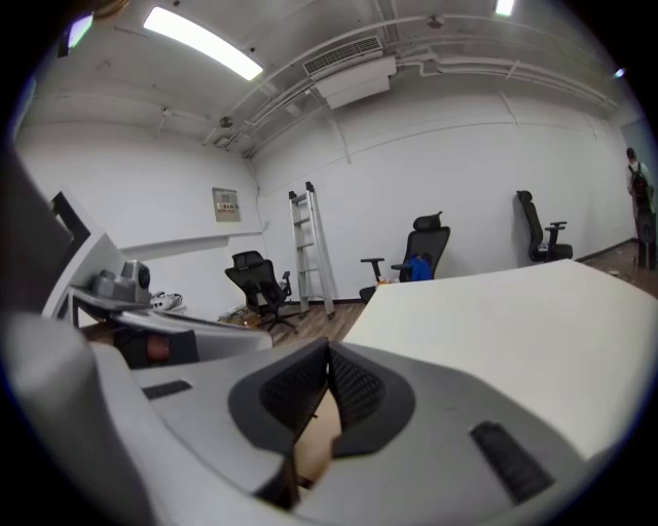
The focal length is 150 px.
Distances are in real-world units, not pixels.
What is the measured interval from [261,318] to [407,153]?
3.09m

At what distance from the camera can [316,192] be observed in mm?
2199

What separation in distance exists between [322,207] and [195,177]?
6.360 feet

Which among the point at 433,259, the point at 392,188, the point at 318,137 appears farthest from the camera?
the point at 318,137

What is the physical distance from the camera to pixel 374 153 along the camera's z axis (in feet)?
5.76

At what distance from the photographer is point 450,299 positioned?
34.1 centimetres

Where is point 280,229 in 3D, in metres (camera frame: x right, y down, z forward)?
(-0.805, -0.544, 2.582)

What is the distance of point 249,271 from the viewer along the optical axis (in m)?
1.47

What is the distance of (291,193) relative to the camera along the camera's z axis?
7.356 ft

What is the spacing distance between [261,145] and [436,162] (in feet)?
9.10

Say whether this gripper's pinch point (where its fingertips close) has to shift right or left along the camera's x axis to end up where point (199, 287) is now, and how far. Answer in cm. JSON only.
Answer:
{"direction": "left", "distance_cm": 170.6}

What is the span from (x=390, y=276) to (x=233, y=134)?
126.54 inches

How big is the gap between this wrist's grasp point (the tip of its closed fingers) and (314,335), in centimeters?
177.5

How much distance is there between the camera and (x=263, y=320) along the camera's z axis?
2181 mm

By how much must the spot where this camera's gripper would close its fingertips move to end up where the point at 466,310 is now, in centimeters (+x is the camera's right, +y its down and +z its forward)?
(32.4, 6.0, 16.7)

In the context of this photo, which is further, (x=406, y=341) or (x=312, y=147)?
(x=312, y=147)

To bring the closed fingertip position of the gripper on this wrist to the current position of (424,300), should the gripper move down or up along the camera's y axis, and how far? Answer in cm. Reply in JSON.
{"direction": "down", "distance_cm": 5.7}

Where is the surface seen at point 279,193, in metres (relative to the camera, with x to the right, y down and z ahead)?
(-0.813, -1.151, 2.460)

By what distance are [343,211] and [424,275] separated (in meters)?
1.48

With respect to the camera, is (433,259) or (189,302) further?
(189,302)

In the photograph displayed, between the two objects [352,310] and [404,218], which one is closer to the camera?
[404,218]

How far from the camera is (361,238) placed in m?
2.06

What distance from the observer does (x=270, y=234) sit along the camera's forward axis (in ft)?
8.81

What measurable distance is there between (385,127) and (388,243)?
158.8 cm

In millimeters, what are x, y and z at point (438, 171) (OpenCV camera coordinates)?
(1349, -1091, 1480)

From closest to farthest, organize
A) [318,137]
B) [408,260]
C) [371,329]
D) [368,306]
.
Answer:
1. [371,329]
2. [368,306]
3. [408,260]
4. [318,137]

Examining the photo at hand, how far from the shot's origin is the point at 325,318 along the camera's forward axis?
2007mm
